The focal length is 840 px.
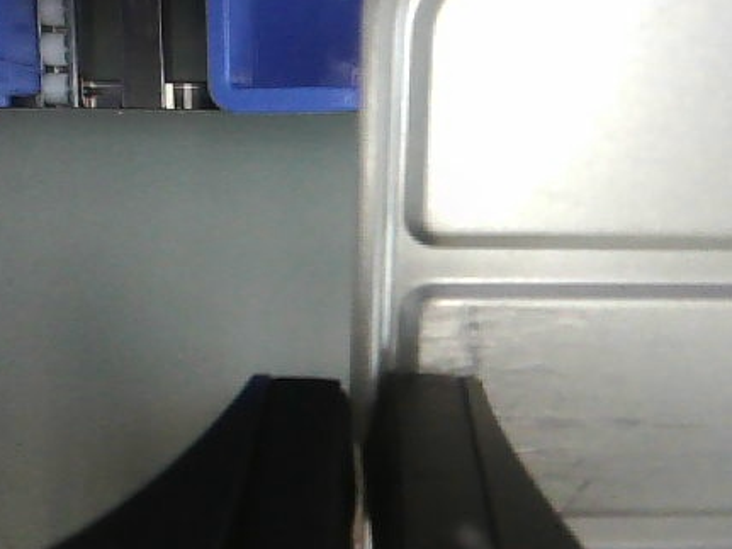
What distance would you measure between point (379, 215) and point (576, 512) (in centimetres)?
5.9

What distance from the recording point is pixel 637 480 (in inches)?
5.40

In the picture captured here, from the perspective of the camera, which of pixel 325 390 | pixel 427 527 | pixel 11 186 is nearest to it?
pixel 427 527

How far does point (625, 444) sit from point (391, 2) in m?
0.077

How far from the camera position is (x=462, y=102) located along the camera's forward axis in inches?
4.67

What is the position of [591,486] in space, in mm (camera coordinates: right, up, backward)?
(36, -34, -136)

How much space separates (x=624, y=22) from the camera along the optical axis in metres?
0.118

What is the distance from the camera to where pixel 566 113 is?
121 mm

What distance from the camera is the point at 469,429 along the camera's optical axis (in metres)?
0.101

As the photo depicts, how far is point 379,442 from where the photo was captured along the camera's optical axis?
106 millimetres

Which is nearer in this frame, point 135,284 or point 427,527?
point 427,527

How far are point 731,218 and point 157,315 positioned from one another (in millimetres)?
847

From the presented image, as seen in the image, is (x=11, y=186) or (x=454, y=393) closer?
(x=454, y=393)

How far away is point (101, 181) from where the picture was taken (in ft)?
2.970

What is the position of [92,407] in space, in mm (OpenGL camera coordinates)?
(-297, -144, -922)

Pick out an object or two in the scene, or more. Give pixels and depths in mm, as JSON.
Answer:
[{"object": "grey counter", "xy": [82, 313], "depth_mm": 919}]

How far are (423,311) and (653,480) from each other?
0.156 ft

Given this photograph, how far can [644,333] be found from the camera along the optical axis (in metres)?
0.131
